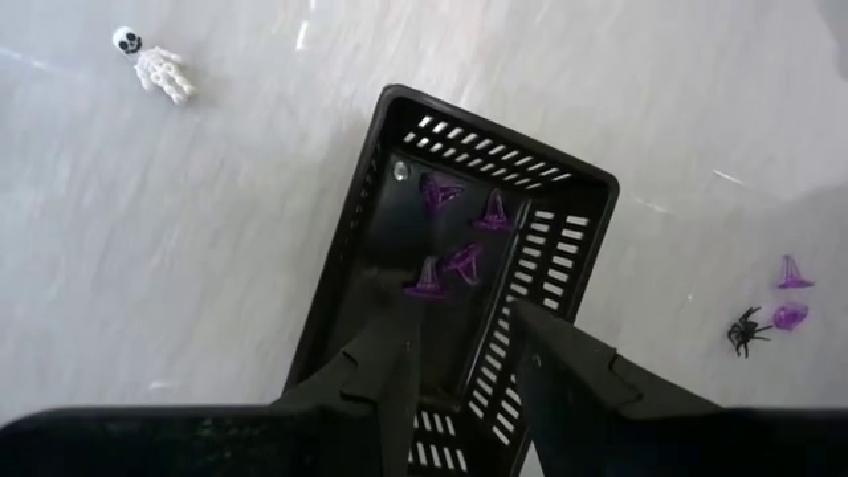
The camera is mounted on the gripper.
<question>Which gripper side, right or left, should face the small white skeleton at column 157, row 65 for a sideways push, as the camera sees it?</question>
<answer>left</answer>
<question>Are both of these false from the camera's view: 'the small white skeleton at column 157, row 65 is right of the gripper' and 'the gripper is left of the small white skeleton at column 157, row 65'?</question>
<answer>yes</answer>
